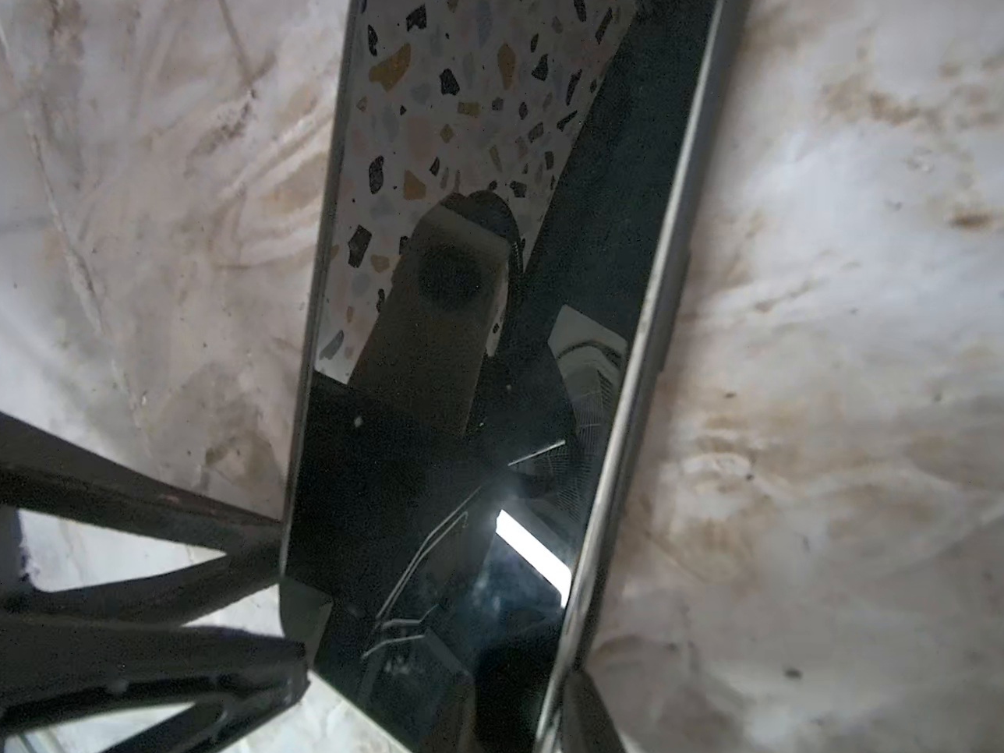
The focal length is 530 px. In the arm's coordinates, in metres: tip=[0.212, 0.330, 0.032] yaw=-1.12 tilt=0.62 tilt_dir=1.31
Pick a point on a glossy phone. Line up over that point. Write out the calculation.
Glossy phone: pixel (494, 343)
Spot straight below the gripper: (522, 691)
Offset right in the picture ≈ -0.007 m
Offset up in the picture ≈ 0.060 m
Picture right, in the arm's axes = (cos(yaw), sin(yaw)) = (cos(-1.12), sin(-1.12)) = (0.436, -0.900)
Picture up, in the arm's axes = (-sin(yaw), cos(yaw)) = (0.900, 0.436)
Move = offset right × picture right + offset up × picture up = -0.007 × (0.436, -0.900) + 0.060 × (0.900, 0.436) = (0.051, 0.032) m
Target = tip + move = (0.212, 0.330) + (0.051, 0.032) = (0.263, 0.362) m
Length of the move = √(0.051² + 0.032²) = 0.060 m
Lined up before the move (within 0.02 m)? 0.060 ≥ 0.02, so no
